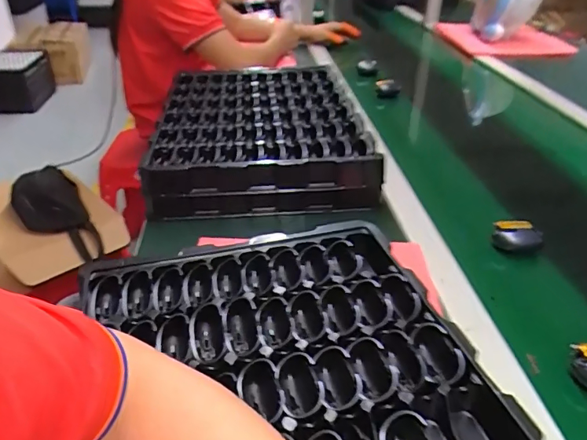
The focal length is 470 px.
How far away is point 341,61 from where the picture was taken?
1.17m

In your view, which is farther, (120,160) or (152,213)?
(120,160)

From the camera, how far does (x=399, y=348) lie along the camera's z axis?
17.16 inches

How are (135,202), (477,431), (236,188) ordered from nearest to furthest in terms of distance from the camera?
1. (477,431)
2. (236,188)
3. (135,202)

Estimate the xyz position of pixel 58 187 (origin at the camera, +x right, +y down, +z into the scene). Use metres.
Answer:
(-0.491, -0.068, 0.962)

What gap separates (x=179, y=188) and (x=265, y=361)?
0.29 metres

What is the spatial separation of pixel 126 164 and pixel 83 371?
1058mm

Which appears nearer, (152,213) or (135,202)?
(152,213)

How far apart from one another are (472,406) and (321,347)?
0.413 ft

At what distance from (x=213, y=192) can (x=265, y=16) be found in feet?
1.58

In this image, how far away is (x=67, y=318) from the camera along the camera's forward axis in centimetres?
27.1

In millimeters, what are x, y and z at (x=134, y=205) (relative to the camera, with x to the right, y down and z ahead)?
(-473, -43, 1384)

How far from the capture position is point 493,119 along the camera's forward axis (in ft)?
4.84

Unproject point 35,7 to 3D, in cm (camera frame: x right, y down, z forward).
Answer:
(-124.5, -102.7, 221.5)

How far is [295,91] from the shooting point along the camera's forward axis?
32.30 inches

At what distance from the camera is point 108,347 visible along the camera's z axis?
0.28m

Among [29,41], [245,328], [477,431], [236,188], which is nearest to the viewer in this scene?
[477,431]

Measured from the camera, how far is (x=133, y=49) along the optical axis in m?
0.92

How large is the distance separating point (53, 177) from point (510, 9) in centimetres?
128.5

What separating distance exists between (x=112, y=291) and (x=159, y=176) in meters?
0.19

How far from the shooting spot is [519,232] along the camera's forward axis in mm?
589

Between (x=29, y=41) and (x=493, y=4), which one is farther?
(x=29, y=41)

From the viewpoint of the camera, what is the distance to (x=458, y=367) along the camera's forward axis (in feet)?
1.31
